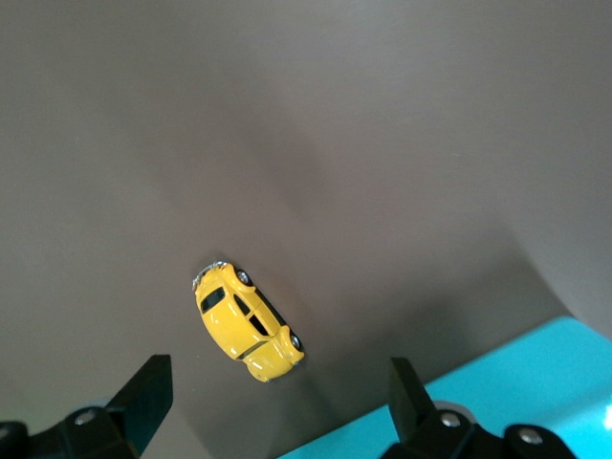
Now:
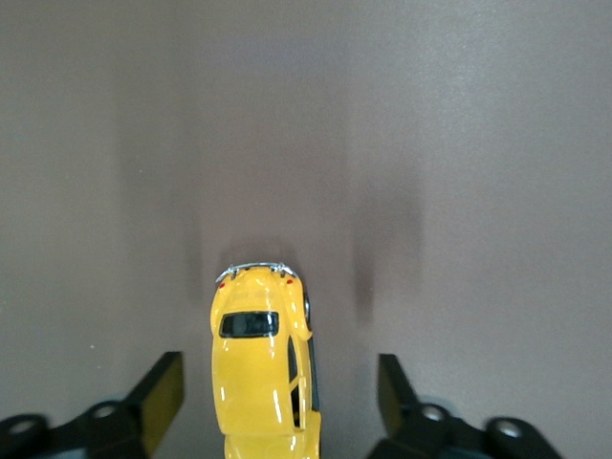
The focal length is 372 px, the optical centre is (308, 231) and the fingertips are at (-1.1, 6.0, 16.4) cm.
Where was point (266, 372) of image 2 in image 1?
[233, 320]
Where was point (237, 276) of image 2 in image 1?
[200, 281]
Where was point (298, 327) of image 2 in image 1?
[238, 290]
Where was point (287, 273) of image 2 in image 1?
[221, 265]
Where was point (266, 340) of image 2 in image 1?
[223, 302]
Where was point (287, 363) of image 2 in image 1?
[241, 310]
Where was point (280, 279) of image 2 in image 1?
[219, 270]
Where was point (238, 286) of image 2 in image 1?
[202, 285]
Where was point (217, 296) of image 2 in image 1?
[196, 296]
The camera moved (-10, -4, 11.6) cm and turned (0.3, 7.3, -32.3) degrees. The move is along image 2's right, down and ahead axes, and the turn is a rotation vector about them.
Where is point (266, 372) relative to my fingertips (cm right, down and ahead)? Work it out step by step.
Same point in image 1: (233, 320)
Lens distortion: small
Corrected for the turn = (233, 320) rotated by (-0.3, -7.3, 32.3) degrees = (146, 256)
Shift in x = 146 - 266 = -120 px
Pixels from centre = 146 - 308 = -162 px
Depth = (focal length * move right - pixels from centre * move ahead) / shift = (372 * (-10) - (-162) * 11.6) / (-120) = (-3720 - (-1879.2)) / (-120) = -1840.8 / (-120) = 15.3 cm
Right of the camera = (x - centre x) * depth / focal length = (266 - 308) * 15.3 / 372 = -1.7 cm
Down from the camera = (y - centre y) * depth / focal length = (372 - 231) * 15.3 / 372 = 5.8 cm
From the fingertips = (right, down, depth) - fingertips = (-1.7, 5.8, 15.3) - (-1.1, 6.0, 16.4) = (-0.6, -0.2, -1.1) cm
Between the fingers? yes
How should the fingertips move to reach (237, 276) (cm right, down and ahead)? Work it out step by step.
Same point in image 1: (200, 281)
Lens distortion: small
Corrected for the turn = (200, 281) rotated by (-0.3, -7.3, 32.3) degrees = (137, 203)
Shift in x = 137 - 237 = -100 px
Pixels from centre = 137 - 308 = -171 px
Depth = (focal length * move right - pixels from centre * move ahead) / shift = (372 * (-10) - (-171) * 11.6) / (-100) = (-3720 - (-1983.6)) / (-100) = -1736.4 / (-100) = 17.4 cm
Right of the camera = (x - centre x) * depth / focal length = (237 - 308) * 17.4 / 372 = -3.3 cm
Down from the camera = (y - centre y) * depth / focal length = (276 - 231) * 17.4 / 372 = 2.1 cm
From the fingertips = (right, down, depth) - fingertips = (-3.3, 2.1, 17.4) - (-1.1, 6.0, 16.4) = (-2.2, -3.9, 1.0) cm
Between the fingers? no
